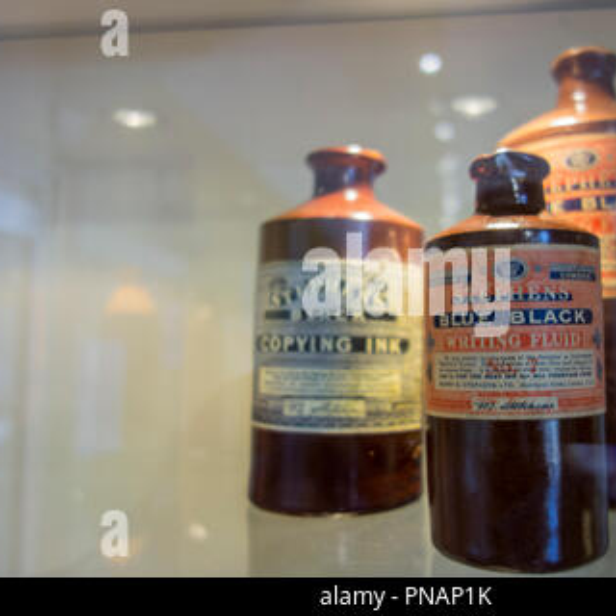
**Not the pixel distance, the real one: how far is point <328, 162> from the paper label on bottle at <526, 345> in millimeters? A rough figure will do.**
Around 176 mm, point to point.

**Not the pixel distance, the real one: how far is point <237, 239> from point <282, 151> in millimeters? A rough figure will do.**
Around 71 mm, point to point.

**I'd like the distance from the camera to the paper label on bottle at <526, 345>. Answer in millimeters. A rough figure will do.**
The camera is 387 mm from the paper label on bottle at <526, 345>.

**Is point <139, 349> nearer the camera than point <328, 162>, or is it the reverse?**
I'd say point <328, 162>.

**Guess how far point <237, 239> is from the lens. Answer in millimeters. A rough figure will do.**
About 589 mm.

